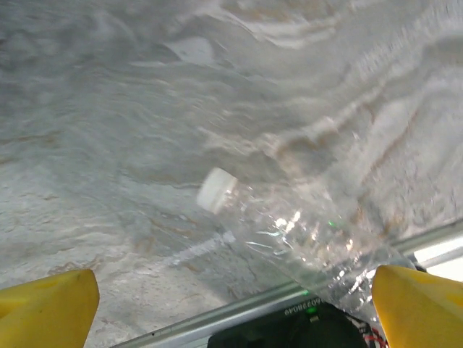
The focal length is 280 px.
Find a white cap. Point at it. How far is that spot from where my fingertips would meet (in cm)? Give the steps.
Where the fingertips would meet: at (235, 281), depth ≈ 9.3 cm
White cap: at (219, 183), depth ≈ 22.6 cm
Forward = object depth − fingertip depth = 22.6 − 9.3 = 13.3 cm
Right of the fingertips ≈ -1.1 cm
Down from the fingertips ≈ -2.8 cm
Total distance = √(forward² + right² + down²) = √(13.3² + (-1.1)² + (-2.8)²) = 13.6 cm
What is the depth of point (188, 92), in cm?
21.4
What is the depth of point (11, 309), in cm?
7.1
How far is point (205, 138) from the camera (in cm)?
22.0
